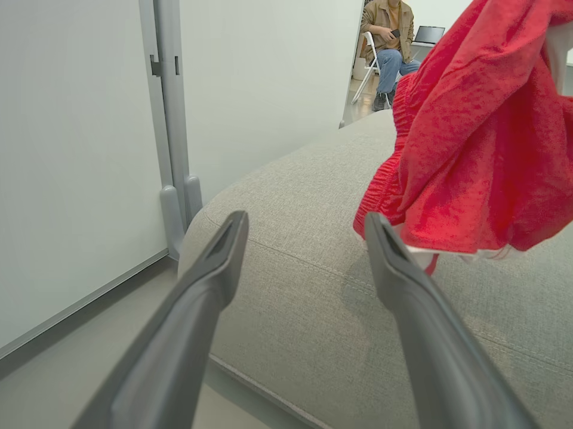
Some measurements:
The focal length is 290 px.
What's the camera depth reading for the grey post located at (172,149)? Report lengths in cm. approximately 63.6 cm
Compared with the seat located at (333,298), is the spot at (307,164) closer to the camera? no
Estimate how far from the lens the spot at (117,143) is. Report lengths in cm. approximately 52.3 cm
Tell me the distance from the viewpoint to the spot at (177,40). Report lengths in cm. approximately 54.8 cm
What's the z-distance of the spot at (478,266) from the camera? Report lengths in cm. approximately 30.7 cm
Depth estimate for the spot at (241,335), please. Report lengths in cm. approximately 38.5 cm
Who is nearer to the camera, the spot at (510,196) or the spot at (34,372)? the spot at (510,196)
